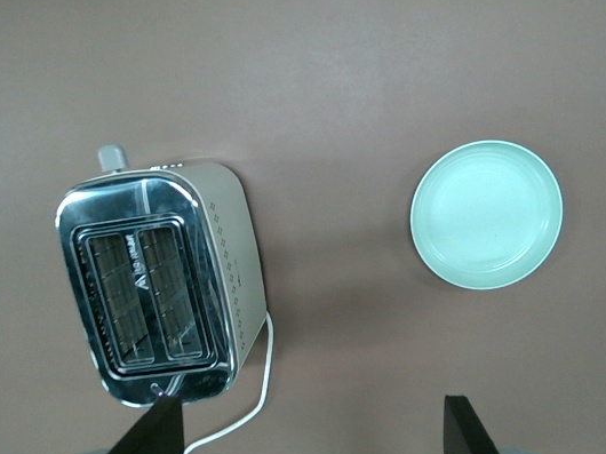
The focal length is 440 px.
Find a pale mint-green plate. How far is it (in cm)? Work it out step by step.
Location: (488, 202)
Opposite edges: (411, 214), (561, 214)
Size in the image = 561 − 411 = 150 px
Actual size ≈ 19.9 cm
Depth = focal length × actual size ÷ size in the image = 440 × 19.9 ÷ 150 = 58.4 cm
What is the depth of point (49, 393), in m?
0.681
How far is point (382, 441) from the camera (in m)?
0.682
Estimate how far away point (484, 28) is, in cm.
55.1
